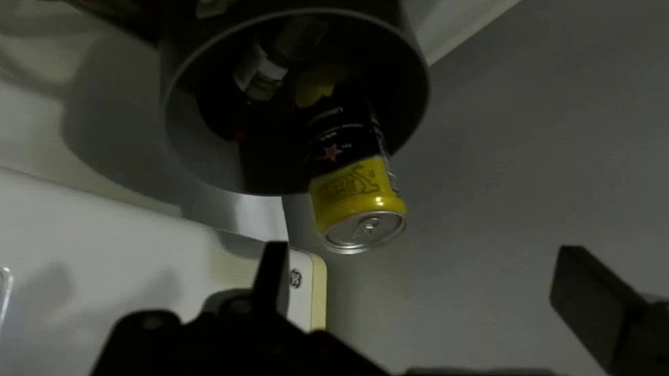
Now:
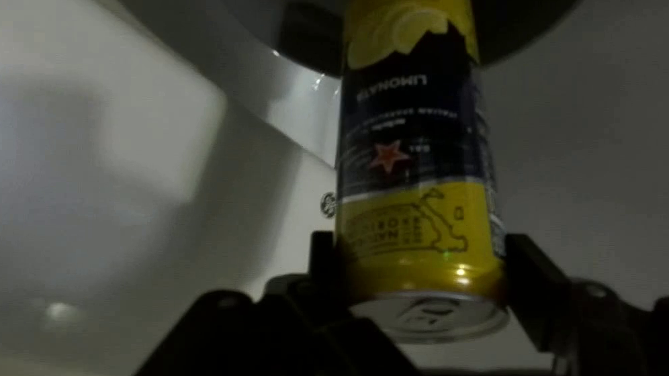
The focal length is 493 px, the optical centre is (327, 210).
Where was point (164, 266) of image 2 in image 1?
hidden
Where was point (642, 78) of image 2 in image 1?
[480, 137]
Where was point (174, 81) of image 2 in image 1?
[169, 234]
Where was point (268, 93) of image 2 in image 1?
[224, 206]
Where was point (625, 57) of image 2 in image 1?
[466, 124]
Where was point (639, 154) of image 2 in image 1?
[492, 190]
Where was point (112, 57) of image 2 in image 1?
[126, 234]
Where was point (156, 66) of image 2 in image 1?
[155, 229]
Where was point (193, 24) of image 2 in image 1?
[158, 177]
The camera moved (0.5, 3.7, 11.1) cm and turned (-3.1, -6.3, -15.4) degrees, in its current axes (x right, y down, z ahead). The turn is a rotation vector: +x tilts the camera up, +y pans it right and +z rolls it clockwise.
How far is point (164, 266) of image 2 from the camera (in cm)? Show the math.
In image 1: hidden, so can't triangulate
Depth by eye ≈ 24.7 cm
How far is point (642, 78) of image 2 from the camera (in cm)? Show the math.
In image 1: (480, 137)
Lens distortion: small
Corrected for the turn = (480, 137) rotated by (3.1, 6.3, 15.4) degrees = (561, 159)
Shift in x = 561 - 642 = -81 px
Pixels from centre = 561 - 327 = 234 px
Depth = (focal length * move right - pixels from centre * move ahead) / shift = (493 * 0.5 - 234 * 11.1) / (-81) = (246.5 - 2597.4) / (-81) = -2350.9 / (-81) = 29.0 cm
